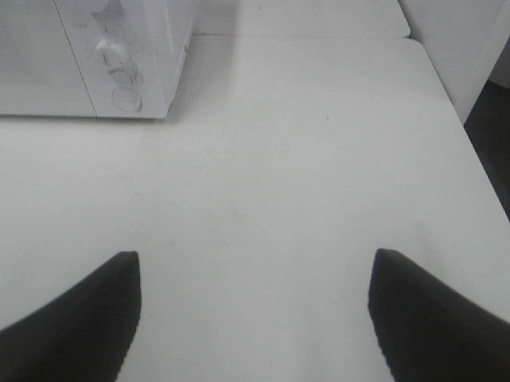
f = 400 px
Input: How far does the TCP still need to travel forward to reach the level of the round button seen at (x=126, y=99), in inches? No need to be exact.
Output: 16 inches
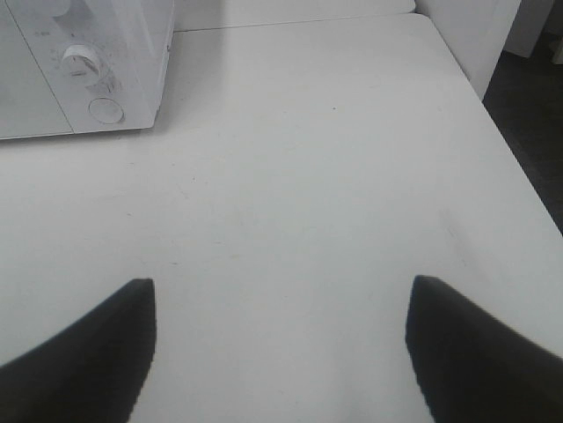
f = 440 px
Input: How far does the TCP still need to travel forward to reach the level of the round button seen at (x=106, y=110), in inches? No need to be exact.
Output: 16 inches
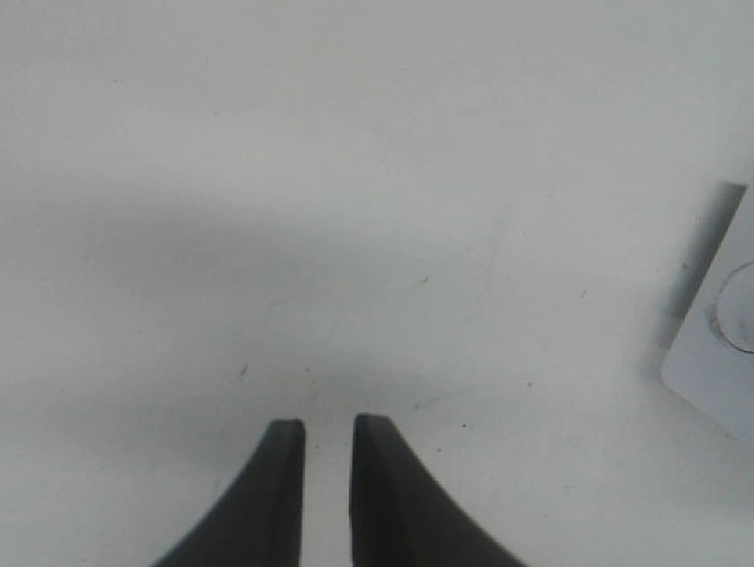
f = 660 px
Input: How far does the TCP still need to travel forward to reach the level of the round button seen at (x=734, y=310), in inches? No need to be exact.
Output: 5 inches
